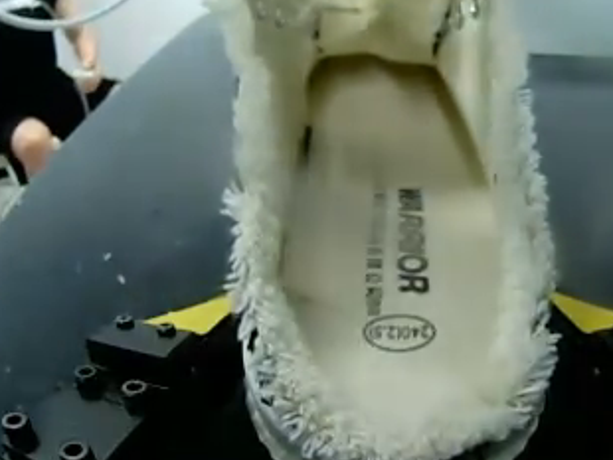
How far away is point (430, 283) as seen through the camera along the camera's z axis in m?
0.11

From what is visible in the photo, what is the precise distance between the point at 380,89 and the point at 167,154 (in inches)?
5.21

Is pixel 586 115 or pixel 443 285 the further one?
pixel 586 115

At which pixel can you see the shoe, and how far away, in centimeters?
(378, 178), 14.7 centimeters

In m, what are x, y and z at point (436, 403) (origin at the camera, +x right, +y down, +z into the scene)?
(0.026, 0.039, 0.082)

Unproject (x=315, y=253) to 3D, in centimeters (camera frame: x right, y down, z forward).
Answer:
(0.2, 0.7, 12.5)

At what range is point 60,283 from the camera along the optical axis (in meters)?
0.16

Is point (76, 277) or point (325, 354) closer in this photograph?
point (325, 354)

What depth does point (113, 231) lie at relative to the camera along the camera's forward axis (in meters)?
0.18

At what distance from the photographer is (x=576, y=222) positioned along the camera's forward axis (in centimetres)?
14.9

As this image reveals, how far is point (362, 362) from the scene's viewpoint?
0.10 metres

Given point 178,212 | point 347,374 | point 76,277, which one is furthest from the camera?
point 178,212

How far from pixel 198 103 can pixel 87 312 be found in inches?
7.59

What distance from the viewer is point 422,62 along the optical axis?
164 millimetres

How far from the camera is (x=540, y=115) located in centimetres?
22.9

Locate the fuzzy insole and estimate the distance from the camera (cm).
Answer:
(394, 255), 12.2 cm

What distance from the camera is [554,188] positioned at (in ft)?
0.56

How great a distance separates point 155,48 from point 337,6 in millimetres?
1656

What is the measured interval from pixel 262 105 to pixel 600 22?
0.39m
